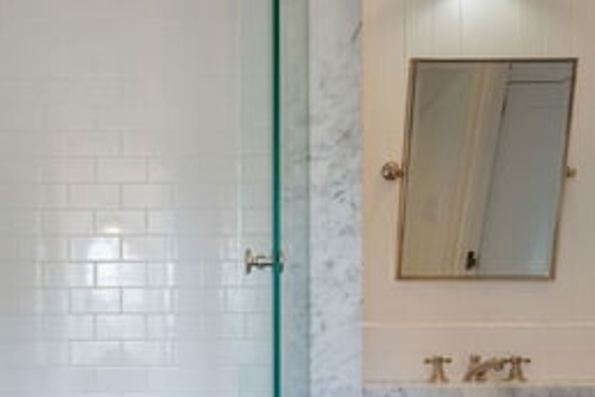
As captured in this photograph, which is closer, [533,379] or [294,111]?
[294,111]

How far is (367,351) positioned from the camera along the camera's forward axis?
2.73 metres

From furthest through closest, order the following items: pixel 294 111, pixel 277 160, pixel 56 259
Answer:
pixel 56 259 → pixel 294 111 → pixel 277 160

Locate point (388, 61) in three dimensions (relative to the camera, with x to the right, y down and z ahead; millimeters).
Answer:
(266, -419, 2843)

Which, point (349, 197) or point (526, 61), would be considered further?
point (526, 61)

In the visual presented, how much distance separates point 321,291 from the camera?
6.68ft

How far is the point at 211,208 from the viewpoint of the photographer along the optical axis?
8.73 feet

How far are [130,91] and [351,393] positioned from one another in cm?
120

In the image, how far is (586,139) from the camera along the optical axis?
2.95m

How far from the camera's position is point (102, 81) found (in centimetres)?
265

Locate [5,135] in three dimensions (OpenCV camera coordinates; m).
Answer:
(-0.89, -0.20, 2.57)

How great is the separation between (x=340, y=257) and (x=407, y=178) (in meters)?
0.80

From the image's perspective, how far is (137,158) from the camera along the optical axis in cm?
264

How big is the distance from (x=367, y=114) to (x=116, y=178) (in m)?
0.81

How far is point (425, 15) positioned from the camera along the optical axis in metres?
2.89

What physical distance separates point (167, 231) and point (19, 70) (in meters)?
0.68

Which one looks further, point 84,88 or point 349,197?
point 84,88

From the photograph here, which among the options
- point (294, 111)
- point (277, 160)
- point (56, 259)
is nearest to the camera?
point (277, 160)

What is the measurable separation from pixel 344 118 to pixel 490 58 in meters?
0.97

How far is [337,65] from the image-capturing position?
2.10 m

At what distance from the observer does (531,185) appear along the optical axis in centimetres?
287

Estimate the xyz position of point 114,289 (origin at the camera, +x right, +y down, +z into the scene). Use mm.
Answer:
(-559, 277, 2576)

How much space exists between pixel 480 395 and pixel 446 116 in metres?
1.00
